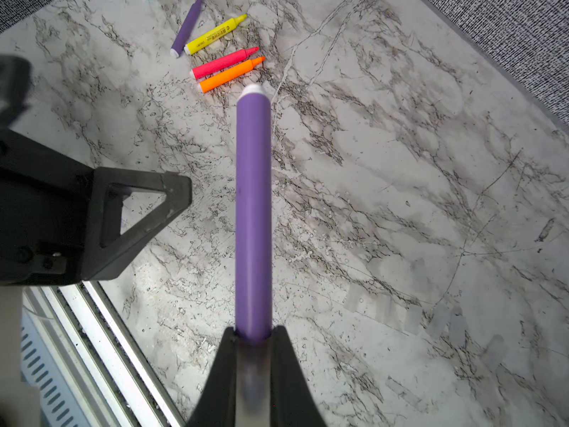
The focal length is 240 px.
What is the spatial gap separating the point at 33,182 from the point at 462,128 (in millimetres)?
534

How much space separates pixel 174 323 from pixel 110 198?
0.783ft

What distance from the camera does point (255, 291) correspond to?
0.089 metres

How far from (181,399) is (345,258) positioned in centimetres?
28.3

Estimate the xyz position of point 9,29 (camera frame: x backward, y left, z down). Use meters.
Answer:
(-0.358, 0.483, -0.302)

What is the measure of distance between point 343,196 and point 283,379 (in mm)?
329

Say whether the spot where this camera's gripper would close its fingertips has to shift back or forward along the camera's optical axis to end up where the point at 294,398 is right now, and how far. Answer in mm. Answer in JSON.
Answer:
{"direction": "back", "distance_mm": 33}

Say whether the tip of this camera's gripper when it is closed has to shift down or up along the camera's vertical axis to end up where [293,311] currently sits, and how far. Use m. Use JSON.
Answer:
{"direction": "down", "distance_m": 0.079}

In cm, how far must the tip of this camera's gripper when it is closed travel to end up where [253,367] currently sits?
0.9

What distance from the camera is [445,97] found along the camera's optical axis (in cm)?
42.9

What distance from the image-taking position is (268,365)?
89mm

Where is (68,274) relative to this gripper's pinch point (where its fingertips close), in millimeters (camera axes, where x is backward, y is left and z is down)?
(-31, 116, -15)

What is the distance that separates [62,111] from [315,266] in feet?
1.518

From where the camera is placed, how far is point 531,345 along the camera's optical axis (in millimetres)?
374

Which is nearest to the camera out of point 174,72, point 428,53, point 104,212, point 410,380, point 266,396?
point 266,396

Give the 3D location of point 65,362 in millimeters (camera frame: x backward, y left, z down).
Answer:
(-291, 291, 185)

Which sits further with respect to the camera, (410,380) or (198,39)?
(198,39)

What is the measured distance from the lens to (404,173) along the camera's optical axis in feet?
1.299

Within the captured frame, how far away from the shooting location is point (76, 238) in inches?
5.09

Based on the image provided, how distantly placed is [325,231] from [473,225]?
22.5 cm

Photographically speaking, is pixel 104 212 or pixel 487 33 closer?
pixel 104 212

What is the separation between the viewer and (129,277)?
1.046 feet

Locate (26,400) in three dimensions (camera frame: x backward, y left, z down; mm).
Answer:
(-90, 108, 73)

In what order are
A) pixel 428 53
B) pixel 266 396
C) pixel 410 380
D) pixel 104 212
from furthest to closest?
1. pixel 428 53
2. pixel 410 380
3. pixel 104 212
4. pixel 266 396

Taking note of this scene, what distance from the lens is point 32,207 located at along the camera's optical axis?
10.9 cm

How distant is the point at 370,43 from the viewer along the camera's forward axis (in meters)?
0.431
